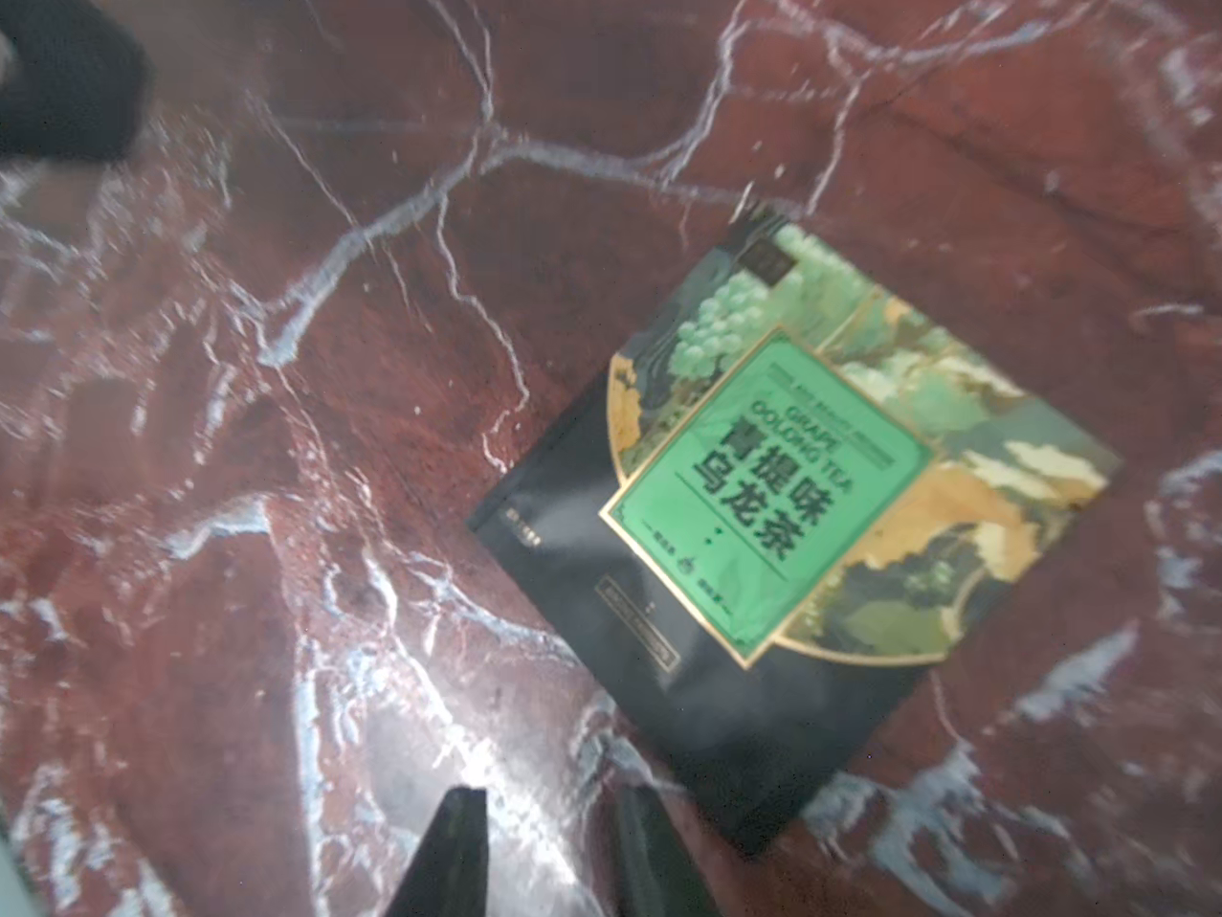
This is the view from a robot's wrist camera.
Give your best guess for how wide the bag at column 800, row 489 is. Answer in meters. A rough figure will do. Something like 0.09 m.
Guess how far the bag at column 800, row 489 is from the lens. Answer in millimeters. Close to 122 mm.
